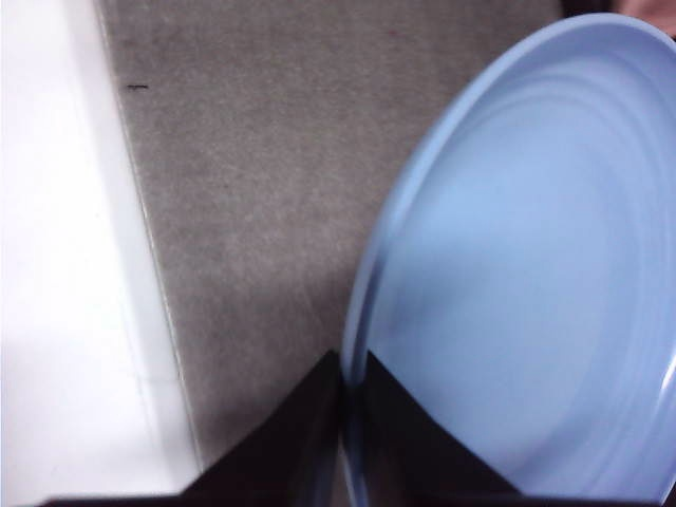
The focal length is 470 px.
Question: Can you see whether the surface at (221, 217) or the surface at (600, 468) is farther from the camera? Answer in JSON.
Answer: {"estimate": "surface at (221, 217)"}

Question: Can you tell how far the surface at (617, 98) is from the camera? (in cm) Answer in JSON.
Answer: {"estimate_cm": 15.8}

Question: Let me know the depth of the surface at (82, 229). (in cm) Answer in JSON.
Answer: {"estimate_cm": 20.2}

